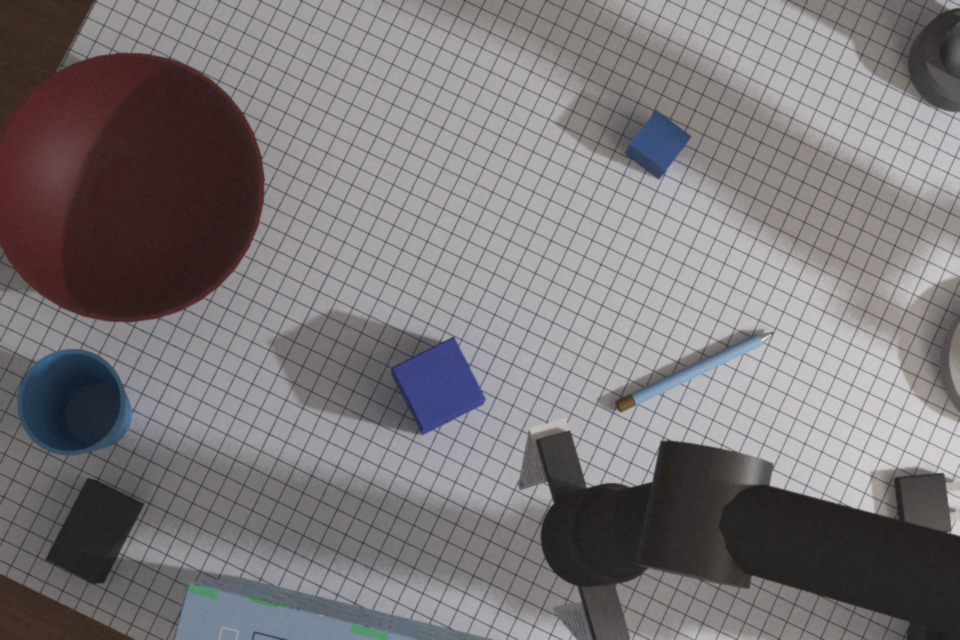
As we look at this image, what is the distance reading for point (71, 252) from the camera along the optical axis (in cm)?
133.8

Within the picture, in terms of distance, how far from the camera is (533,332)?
4.457 feet

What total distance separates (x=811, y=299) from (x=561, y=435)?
34.1 centimetres

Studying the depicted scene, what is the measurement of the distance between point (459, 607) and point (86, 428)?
30.3 centimetres

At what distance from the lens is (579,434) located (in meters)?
1.350

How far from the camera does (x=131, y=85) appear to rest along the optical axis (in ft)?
4.367

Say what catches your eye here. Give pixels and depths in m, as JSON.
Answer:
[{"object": "box", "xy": [94, 531], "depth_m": 1.284}, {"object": "cup", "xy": [73, 403], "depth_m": 1.333}]

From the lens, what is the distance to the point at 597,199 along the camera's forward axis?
1.374 m

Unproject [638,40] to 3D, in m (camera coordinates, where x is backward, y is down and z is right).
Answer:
(-1.392, -0.214, 0.121)

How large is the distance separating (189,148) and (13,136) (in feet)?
0.426

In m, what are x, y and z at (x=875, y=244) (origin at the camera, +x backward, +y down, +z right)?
(-1.378, -0.057, 0.300)

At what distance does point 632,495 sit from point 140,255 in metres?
0.514

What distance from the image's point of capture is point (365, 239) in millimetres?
1363

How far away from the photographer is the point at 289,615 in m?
1.010

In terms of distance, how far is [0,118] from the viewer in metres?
2.026

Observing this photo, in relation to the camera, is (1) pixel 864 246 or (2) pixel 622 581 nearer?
(2) pixel 622 581

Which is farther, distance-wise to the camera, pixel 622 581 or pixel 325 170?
pixel 325 170

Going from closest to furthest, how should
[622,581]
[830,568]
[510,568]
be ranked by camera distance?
[830,568]
[622,581]
[510,568]
